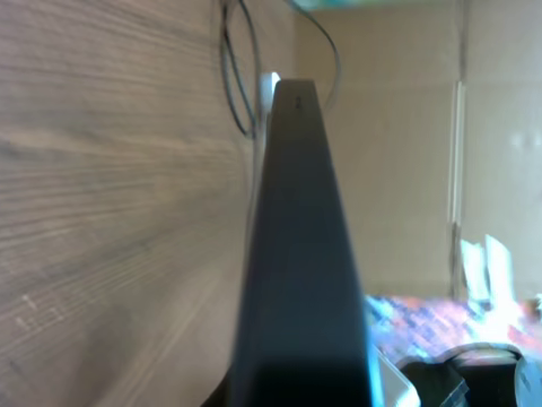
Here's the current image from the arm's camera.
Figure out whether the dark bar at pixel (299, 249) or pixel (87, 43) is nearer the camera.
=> the dark bar at pixel (299, 249)
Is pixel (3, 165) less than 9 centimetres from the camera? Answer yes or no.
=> no
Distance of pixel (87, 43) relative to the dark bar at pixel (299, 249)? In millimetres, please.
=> 231 millimetres
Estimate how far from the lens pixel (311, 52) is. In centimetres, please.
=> 101.6 centimetres
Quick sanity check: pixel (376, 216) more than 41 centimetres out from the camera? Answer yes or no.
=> yes
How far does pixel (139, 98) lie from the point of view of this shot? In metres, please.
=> 0.282 metres
